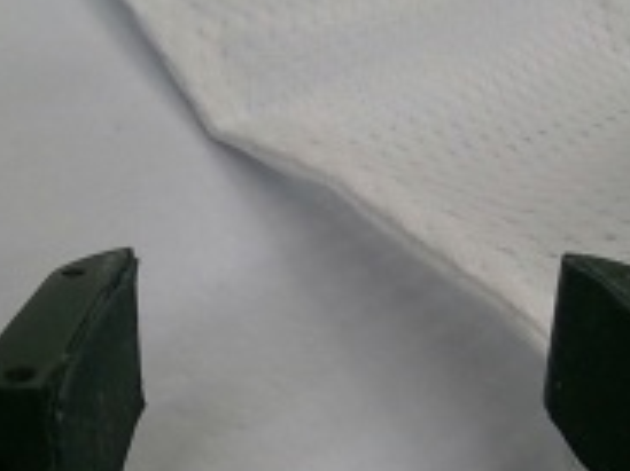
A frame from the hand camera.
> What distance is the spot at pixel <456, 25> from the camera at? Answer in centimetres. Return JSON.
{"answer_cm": 22.0}
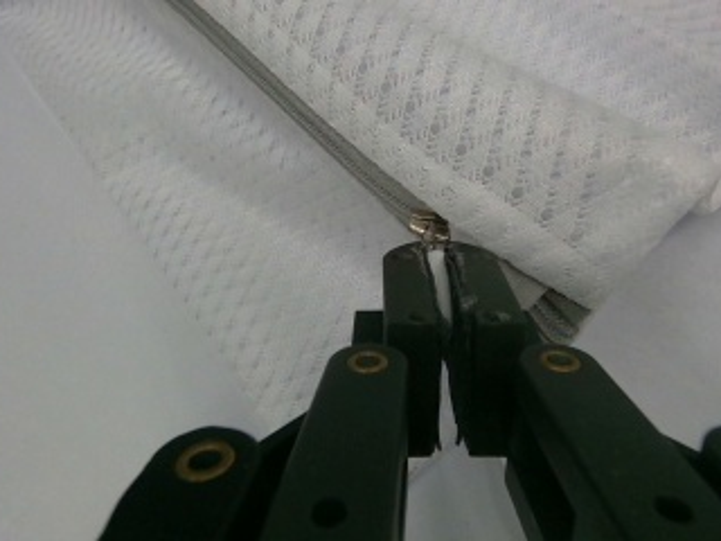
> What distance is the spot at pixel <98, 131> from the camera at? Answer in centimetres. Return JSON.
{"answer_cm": 18.7}
